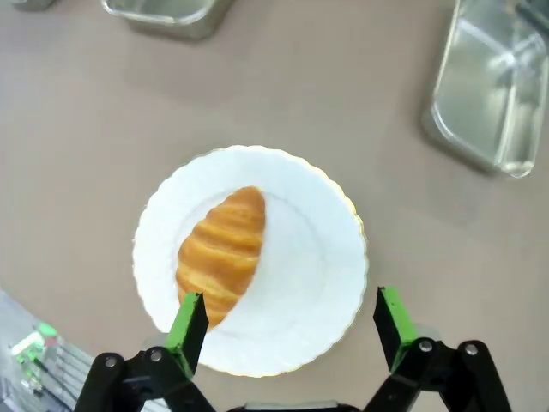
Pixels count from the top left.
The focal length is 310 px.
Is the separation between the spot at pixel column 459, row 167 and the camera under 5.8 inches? No.
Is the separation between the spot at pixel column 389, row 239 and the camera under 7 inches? No.
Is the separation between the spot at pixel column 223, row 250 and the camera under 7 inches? No.
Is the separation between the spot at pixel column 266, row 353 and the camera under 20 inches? Yes.
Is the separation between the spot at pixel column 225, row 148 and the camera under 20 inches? Yes.
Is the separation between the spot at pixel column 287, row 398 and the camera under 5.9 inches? No.
